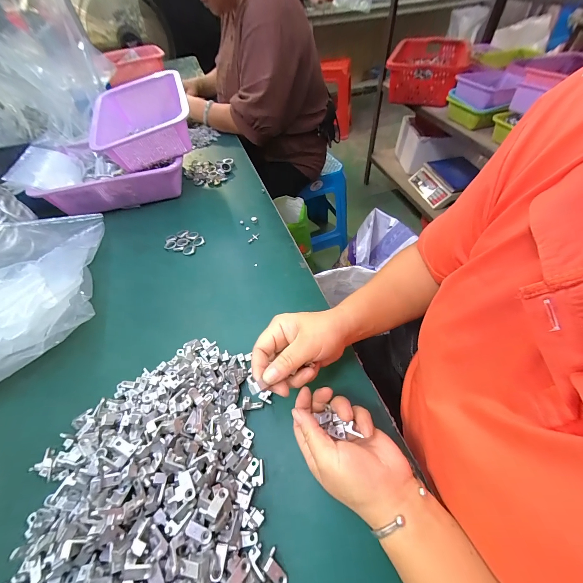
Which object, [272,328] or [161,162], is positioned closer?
[272,328]

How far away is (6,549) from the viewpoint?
255 millimetres

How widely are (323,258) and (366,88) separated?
5.230 ft

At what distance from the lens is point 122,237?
515 mm

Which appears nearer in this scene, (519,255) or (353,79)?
(519,255)

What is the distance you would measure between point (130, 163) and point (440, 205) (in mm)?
1266

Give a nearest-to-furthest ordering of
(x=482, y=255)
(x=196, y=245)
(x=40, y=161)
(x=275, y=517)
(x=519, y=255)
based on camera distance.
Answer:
(x=519, y=255), (x=482, y=255), (x=275, y=517), (x=196, y=245), (x=40, y=161)

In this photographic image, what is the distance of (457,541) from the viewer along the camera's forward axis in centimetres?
19.7

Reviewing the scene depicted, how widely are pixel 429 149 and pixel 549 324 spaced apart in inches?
56.24

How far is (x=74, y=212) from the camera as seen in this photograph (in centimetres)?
57.0

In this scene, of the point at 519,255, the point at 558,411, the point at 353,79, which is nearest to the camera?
the point at 558,411

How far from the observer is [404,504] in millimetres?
205

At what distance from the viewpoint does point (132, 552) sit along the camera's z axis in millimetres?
213

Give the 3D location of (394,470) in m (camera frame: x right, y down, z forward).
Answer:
(0.087, 0.151, 0.223)

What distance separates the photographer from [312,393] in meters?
0.281

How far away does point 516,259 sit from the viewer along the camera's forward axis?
0.188 meters

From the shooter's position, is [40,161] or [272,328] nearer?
[272,328]

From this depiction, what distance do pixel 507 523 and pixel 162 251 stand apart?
1.788 ft

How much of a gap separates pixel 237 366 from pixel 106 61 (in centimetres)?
128.7

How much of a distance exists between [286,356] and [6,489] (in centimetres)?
34.1

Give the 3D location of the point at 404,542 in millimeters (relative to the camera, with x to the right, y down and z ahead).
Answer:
(83, 183, 192)

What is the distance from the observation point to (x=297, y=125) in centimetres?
81.7

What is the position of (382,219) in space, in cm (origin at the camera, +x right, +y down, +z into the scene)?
(28.5, -22.4, 82.4)
